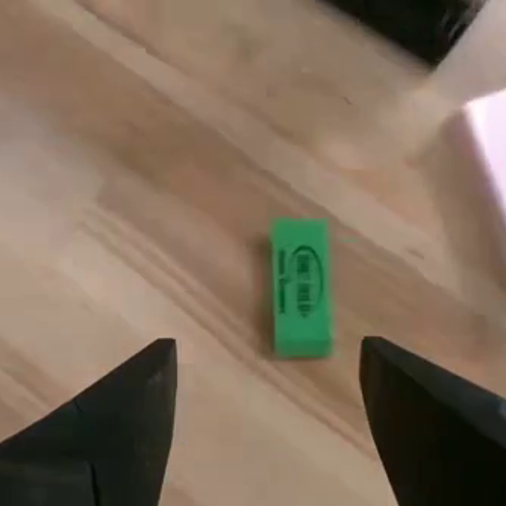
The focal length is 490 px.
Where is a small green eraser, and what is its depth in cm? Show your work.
Position in the image: (302, 288)
Edges: (300, 218), (303, 357)
Span in the image = √((303 - 300)² + (357 - 218)²) = 139 px
Physical span ≈ 4.9 cm
Depth = focal length · physical span / span in the image = 490 · 4.9 / 139 = 17.3 cm
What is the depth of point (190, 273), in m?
0.179
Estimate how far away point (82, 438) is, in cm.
6.2
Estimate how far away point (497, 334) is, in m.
0.169
